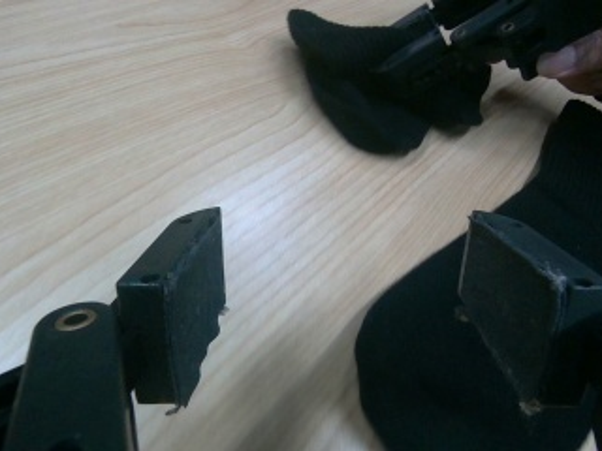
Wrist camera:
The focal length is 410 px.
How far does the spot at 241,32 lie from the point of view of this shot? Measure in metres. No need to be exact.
approximately 0.24 metres
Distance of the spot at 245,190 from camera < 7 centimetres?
no
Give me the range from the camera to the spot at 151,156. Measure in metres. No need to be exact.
approximately 0.17 metres
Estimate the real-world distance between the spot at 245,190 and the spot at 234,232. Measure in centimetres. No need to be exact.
approximately 2 centimetres
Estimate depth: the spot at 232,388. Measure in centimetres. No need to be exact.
approximately 13 centimetres
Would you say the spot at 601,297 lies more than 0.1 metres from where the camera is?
no
